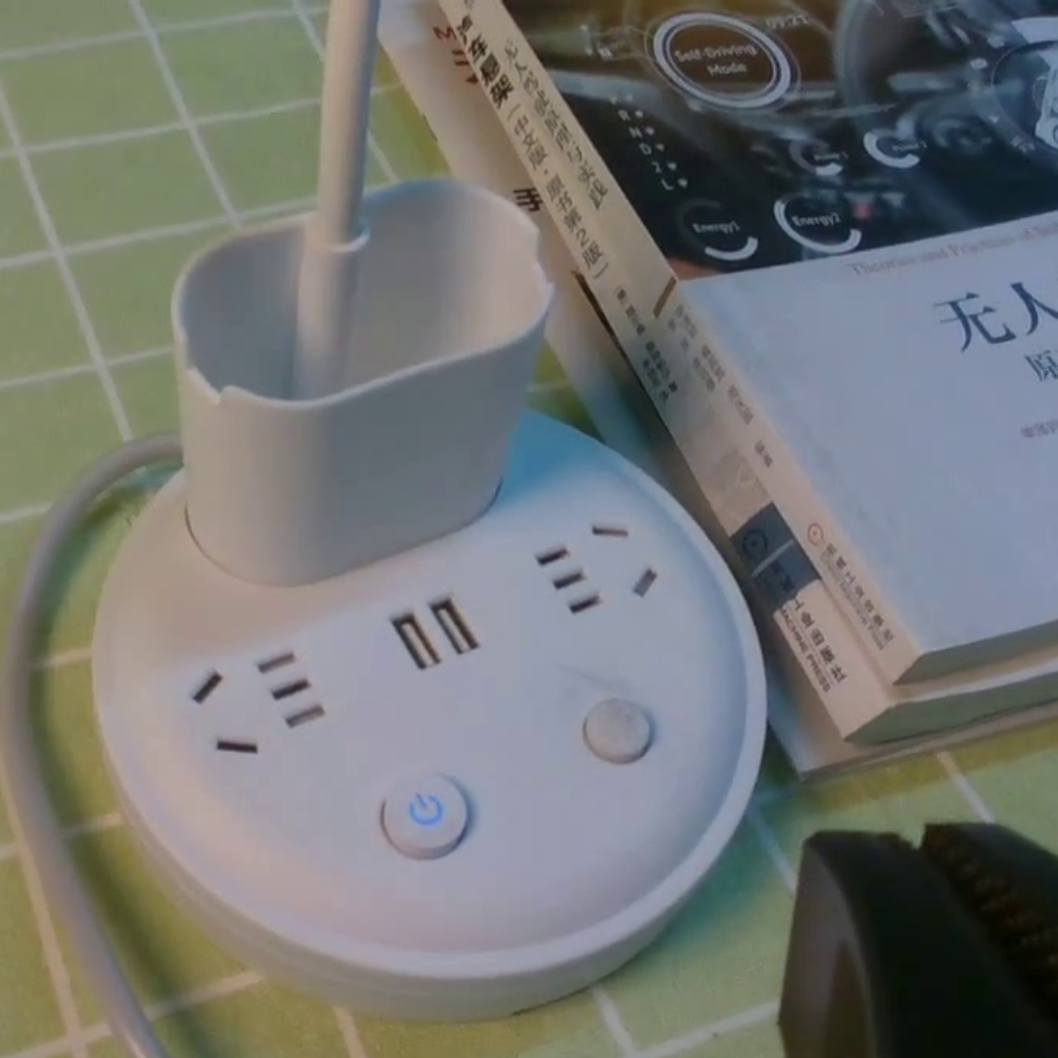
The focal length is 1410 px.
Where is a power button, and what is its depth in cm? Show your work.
Location: (425, 814)
Opposite edges: (388, 835), (465, 797)
Span in the image = √((465 - 388)² + (835 - 797)²) = 86 px
True span ≈ 1.6 cm
Distance = focal length · true span / span in the image = 1410 · 1.6 / 86 = 26.2 cm
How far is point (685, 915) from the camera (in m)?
0.287
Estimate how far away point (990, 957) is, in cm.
9.6
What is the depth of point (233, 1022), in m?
0.269
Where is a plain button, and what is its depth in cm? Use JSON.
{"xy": [614, 729], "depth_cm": 27.2}
